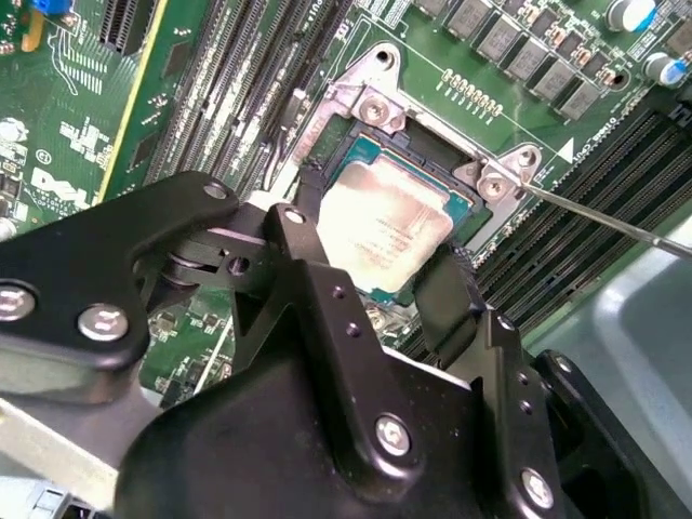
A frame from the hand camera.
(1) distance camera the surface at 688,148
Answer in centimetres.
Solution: about 13.1 centimetres
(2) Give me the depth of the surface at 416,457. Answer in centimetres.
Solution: about 6.1 centimetres
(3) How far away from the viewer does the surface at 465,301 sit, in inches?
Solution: about 5.0 inches
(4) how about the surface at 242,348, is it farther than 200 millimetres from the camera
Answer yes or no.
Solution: no
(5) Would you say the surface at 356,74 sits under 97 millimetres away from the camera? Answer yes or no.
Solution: no
